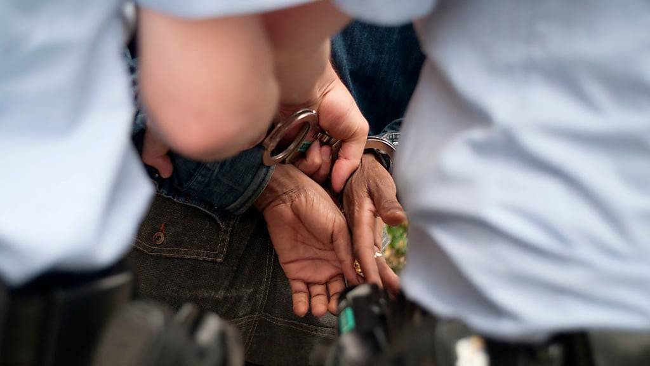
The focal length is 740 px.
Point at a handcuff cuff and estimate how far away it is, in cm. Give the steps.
Location: (324, 139)
Endpoints: (273, 128), (391, 173)
Size in pixels = sqrt((391 - 273)^2 + (173 - 128)^2) = 126 px
Actual size ≈ 15.0 cm
Distance from the camera = focal length * actual size / size in pixels = 740 * 15.0 / 126 = 88.1 cm
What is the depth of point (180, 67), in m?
0.54
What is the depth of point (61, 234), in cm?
52.6
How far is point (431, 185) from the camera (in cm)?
57.0
